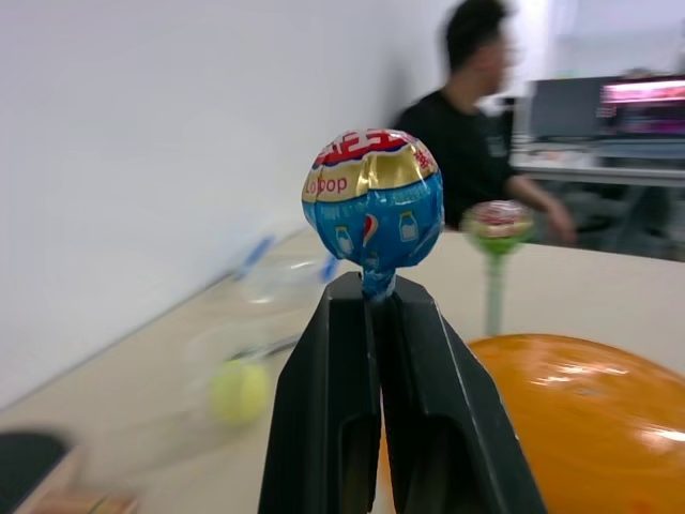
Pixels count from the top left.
At which pixel can you see the blue lollipop, and how far away, in centimeters? x=373, y=198, 8.1cm
distance point x=419, y=360 and point x=90, y=364
[centimeters] 58.9cm
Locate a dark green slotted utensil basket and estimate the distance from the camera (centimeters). No dark green slotted utensil basket in this image
